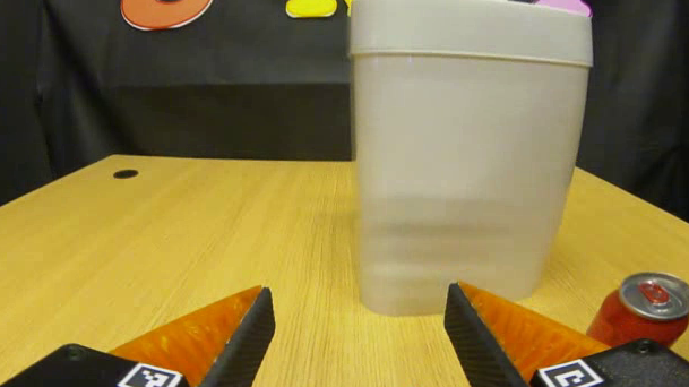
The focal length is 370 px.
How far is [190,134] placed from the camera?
702 millimetres

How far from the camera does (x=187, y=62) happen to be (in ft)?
2.116

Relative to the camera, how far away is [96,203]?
0.471 metres

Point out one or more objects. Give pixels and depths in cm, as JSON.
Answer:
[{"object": "white bin", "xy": [468, 158], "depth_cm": 23.2}, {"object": "red pop can", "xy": [642, 307], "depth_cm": 12.9}, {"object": "wooden desk", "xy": [143, 248], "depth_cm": 37.1}]

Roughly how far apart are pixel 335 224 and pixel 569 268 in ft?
0.931

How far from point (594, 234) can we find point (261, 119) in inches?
24.23

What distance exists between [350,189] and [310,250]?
19.0 centimetres

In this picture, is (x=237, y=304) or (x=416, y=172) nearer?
(x=237, y=304)

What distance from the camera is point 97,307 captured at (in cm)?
26.1

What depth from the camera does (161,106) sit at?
2.218ft

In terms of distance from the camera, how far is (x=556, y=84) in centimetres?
20.7

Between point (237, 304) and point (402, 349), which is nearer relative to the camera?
point (237, 304)

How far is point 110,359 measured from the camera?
0.256ft

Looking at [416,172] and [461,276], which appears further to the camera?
[461,276]

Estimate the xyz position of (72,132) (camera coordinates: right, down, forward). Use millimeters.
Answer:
(-682, -137, 703)

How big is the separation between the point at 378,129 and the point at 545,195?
143mm

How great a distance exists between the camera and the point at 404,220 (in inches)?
10.08

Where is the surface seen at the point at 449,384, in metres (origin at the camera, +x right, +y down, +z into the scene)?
(0.070, 0.156, 0.214)
